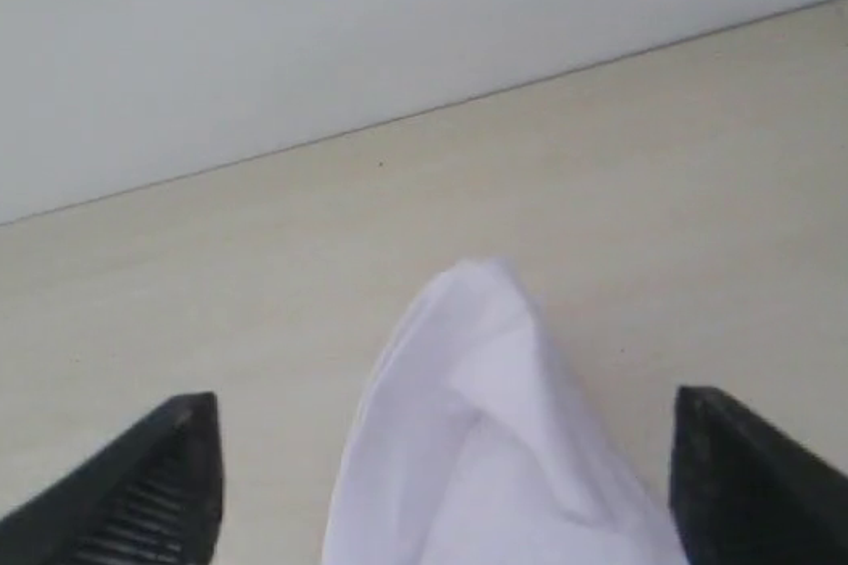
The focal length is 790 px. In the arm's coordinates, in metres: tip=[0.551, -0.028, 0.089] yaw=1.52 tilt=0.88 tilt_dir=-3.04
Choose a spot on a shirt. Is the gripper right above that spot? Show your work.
Shirt: at (491, 498)
Going straight down, the gripper lands at: (523, 557)
Gap right in the image: about -0.009 m
Gap up in the image: about 0.017 m
Image right, in the arm's axes = (cos(yaw), sin(yaw)) = (cos(1.52), sin(1.52)) = (0.051, 0.999)
Image up, in the arm's axes = (-sin(yaw), cos(yaw)) = (-0.999, 0.051)
Move = gap right * image right + gap up * image up = -0.009 * (0.051, 0.999) + 0.017 * (-0.999, 0.051) = (-0.017, -0.008) m
New position = tip + move = (0.551, -0.028) + (-0.017, -0.008) = (0.534, -0.036) m
Distance to move = sqrt((-0.017)^2 + (-0.008)^2) = 0.019 m
Lined up (within 0.02 m)? 0.019 < 0.02, so yes
